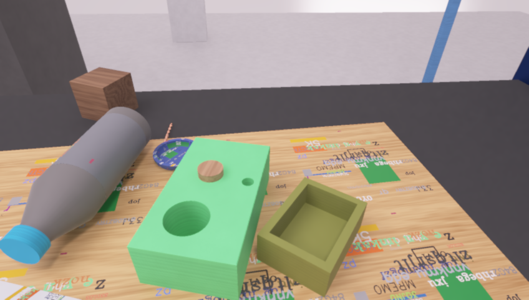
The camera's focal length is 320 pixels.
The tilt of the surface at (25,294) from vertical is 67°.
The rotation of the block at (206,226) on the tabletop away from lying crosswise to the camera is 80°.
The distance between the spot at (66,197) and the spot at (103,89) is 7.6 in.
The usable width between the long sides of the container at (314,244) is 1.9 in.
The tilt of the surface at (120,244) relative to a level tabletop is 0°.
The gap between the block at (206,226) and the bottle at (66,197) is 2.4 in.
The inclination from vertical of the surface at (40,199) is 67°.
